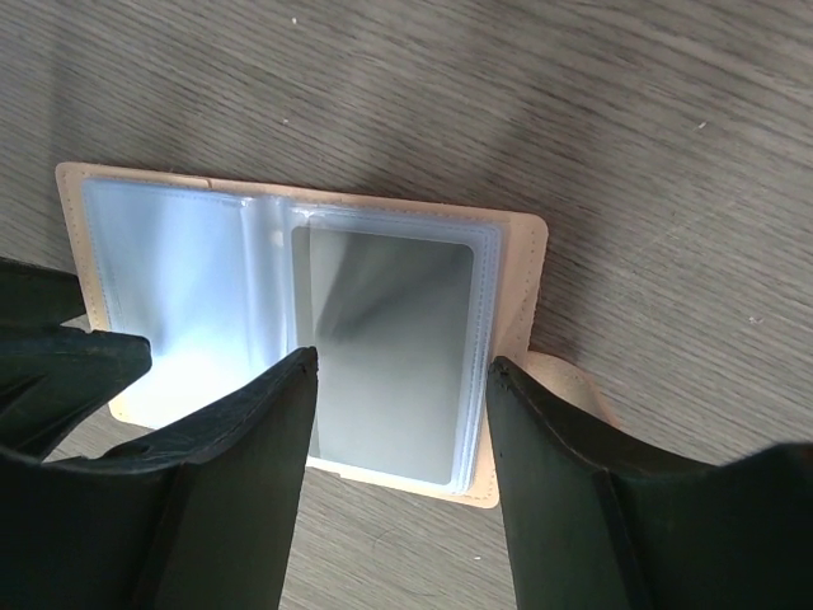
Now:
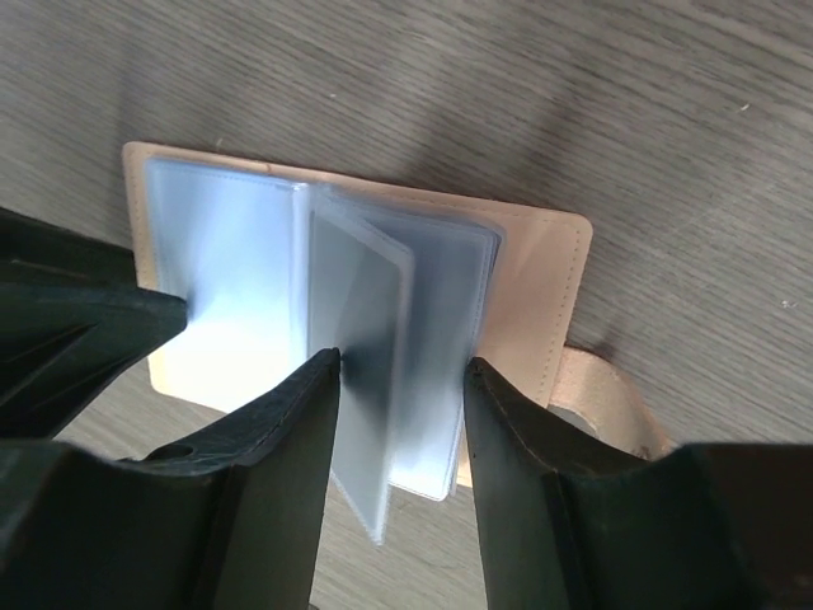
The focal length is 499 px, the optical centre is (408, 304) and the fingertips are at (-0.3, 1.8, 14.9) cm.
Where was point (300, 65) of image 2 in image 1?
[250, 90]
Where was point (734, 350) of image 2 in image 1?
[705, 367]
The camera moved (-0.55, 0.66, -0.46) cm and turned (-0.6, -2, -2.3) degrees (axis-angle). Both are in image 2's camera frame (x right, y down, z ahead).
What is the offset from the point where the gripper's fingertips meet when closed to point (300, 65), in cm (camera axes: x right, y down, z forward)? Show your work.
Same point in image 1: (250, 90)
Lens distortion: small
Corrected for the turn = (250, 90) rotated by (0.6, 2, 2.3) degrees = (277, 80)
Parallax in x = 277 - 300 = -23 px
Pixels from centre = 277 - 408 = -131 px
Depth = (focal length * move right - pixels from centre * move ahead) / parallax = (499 * (-0.55) - (-131) * (-0.46)) / (-23) = (-274.45 - 60.26) / (-23) = -334.71 / (-23) = 14.6 cm
Right of the camera = (x - centre x) * depth / focal length = (300 - 408) * 14.6 / 499 = -3.2 cm
Down from the camera = (y - centre y) * depth / focal length = (65 - 304) * 14.6 / 499 = -7.0 cm
Offset = (right, down, depth) - fingertips = (-3.2, -7.0, 14.6) - (-0.3, 1.8, 14.9) = (-2.9, -8.8, -0.3) cm
Between the fingers? no
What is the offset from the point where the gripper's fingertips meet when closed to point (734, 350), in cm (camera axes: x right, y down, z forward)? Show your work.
Same point in image 1: (705, 367)
Lens distortion: small
Corrected for the turn = (705, 367) rotated by (0.6, 2, 2.3) degrees = (726, 375)
Parallax in y = 375 - 350 = 25 px
Pixels from centre = 375 - 304 = 71 px
Depth = (focal length * move down - pixels from centre * move ahead) / parallax = (499 * 0.66 - 71 * (-0.46)) / 25 = (329.34 - (-32.66)) / 25 = 362 / 25 = 14.5 cm
Right of the camera = (x - centre x) * depth / focal length = (734 - 408) * 14.5 / 499 = 9.5 cm
Down from the camera = (y - centre y) * depth / focal length = (350 - 304) * 14.5 / 499 = 1.3 cm
Offset = (right, down, depth) - fingertips = (9.5, 1.3, 14.5) - (-0.3, 1.8, 14.9) = (9.8, -0.5, -0.4) cm
Between the fingers? no
